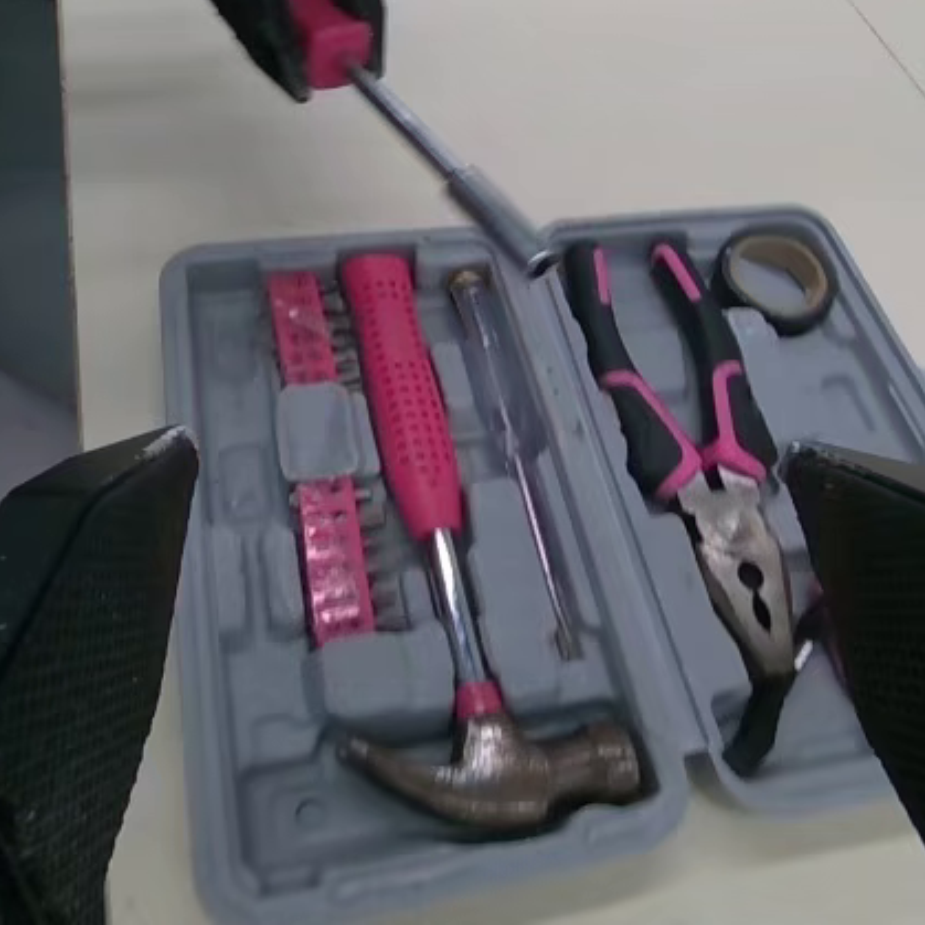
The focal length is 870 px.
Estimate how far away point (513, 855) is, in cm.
19.9
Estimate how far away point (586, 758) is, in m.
0.214
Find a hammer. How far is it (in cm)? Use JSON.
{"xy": [506, 780], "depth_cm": 20.9}
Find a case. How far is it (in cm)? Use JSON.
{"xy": [301, 842], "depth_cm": 21.1}
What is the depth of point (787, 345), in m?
0.306
